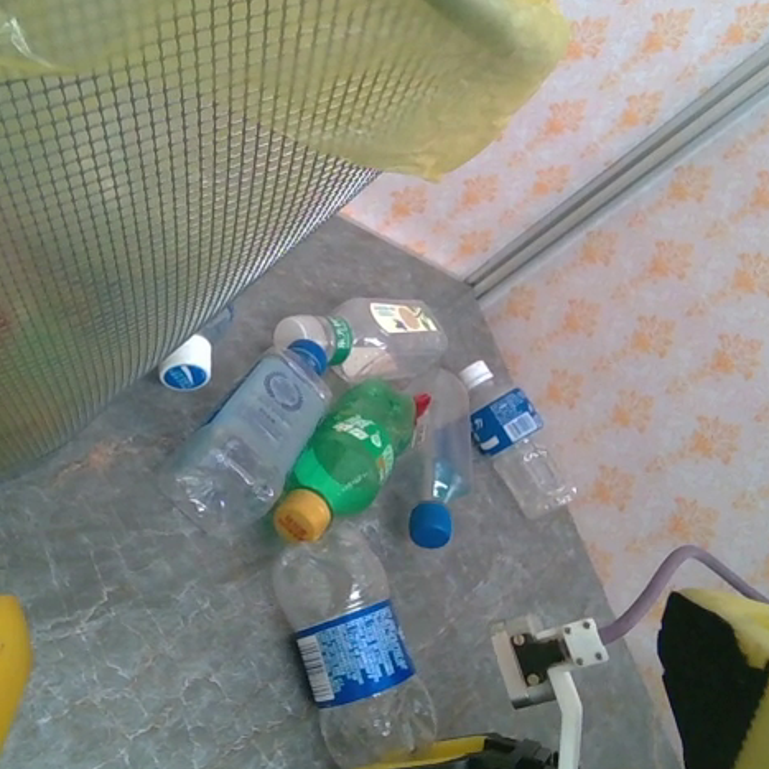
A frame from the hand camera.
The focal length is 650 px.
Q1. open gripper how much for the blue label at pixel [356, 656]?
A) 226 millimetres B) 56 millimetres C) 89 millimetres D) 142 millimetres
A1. B)

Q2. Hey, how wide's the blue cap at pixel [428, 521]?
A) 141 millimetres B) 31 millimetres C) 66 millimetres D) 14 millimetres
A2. B)

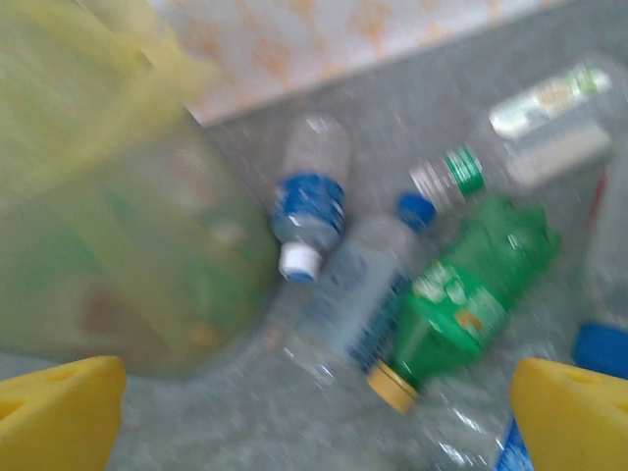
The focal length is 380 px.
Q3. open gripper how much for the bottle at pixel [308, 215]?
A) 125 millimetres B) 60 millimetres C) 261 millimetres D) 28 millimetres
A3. B)

